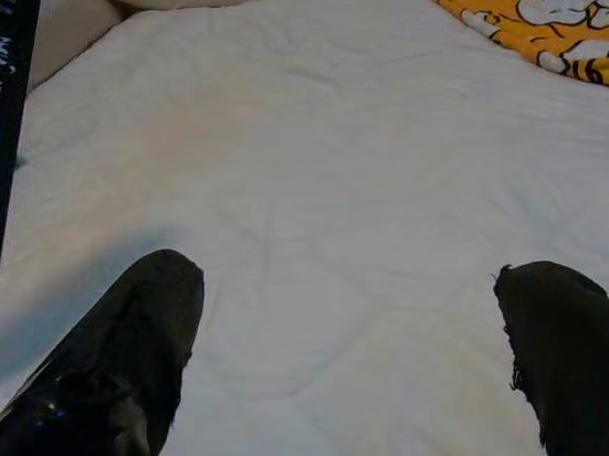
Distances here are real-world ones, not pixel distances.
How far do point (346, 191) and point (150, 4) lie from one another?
34.92 inches

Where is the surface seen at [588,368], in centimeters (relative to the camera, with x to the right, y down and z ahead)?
(4.5, 2.2, 7.0)

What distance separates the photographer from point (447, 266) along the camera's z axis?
1.087 ft

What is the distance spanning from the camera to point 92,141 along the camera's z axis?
0.55 metres

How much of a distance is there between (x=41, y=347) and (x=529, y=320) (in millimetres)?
322

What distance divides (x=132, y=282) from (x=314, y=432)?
20.2 centimetres

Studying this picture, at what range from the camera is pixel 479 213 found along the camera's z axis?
37.1 cm

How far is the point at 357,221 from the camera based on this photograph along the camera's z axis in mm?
380

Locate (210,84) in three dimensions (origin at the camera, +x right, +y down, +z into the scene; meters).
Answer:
(-0.136, -0.208, 0.660)

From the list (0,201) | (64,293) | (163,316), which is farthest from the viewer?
(64,293)

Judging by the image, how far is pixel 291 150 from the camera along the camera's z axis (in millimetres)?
485

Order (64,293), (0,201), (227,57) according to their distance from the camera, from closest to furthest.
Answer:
(0,201) → (64,293) → (227,57)

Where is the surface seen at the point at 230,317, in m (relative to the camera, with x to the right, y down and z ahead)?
(-0.052, 0.063, 0.315)

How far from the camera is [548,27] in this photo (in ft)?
2.21

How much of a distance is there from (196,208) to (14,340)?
174 mm

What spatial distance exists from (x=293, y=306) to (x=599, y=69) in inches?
18.81

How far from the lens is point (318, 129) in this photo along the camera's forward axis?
1.688ft

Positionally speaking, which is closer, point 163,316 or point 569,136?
point 163,316

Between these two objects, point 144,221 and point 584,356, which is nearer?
point 584,356

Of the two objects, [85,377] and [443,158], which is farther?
[443,158]

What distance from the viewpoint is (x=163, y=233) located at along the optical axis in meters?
0.40

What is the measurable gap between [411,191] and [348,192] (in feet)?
0.19

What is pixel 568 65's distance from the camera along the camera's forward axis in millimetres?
545
